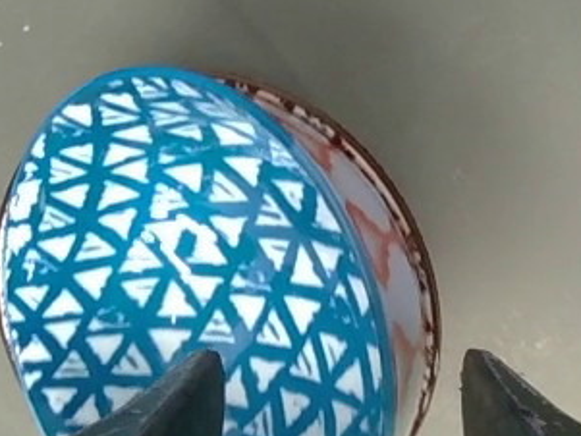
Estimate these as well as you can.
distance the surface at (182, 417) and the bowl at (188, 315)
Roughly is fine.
9 cm
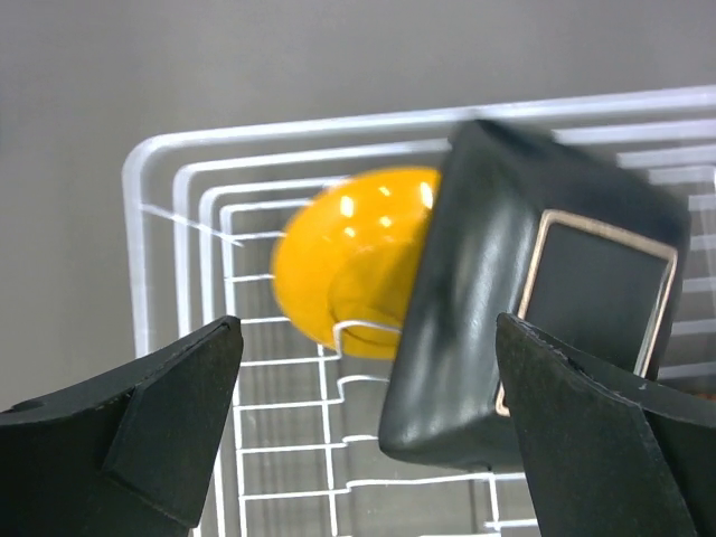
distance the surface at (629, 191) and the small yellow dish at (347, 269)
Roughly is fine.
16 cm
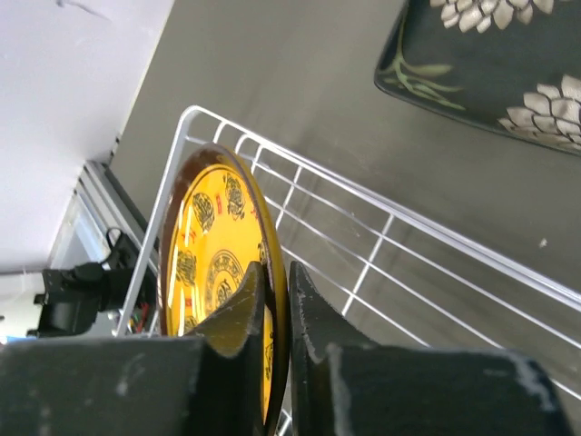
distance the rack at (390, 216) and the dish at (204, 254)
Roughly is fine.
19 cm
